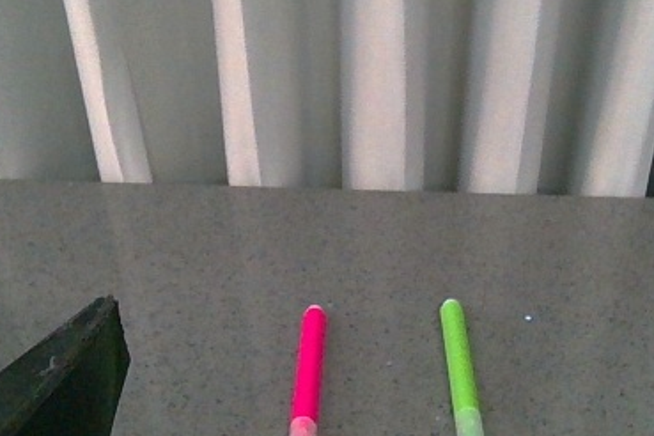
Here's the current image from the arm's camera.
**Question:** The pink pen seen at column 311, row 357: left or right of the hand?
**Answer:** left

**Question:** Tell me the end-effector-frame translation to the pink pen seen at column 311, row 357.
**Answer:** left: 3.1 cm, then down: 26.5 cm, then forward: 25.4 cm

